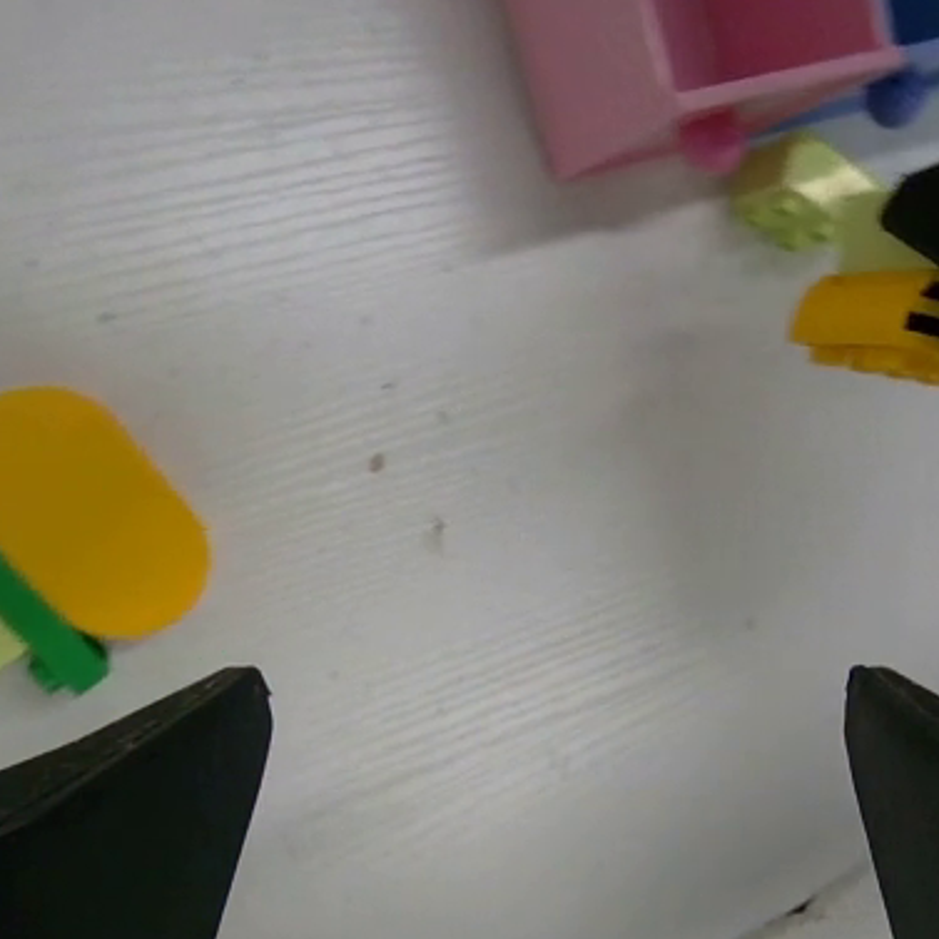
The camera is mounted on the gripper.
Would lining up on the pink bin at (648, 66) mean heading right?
Yes

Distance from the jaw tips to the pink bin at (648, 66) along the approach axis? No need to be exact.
17 cm

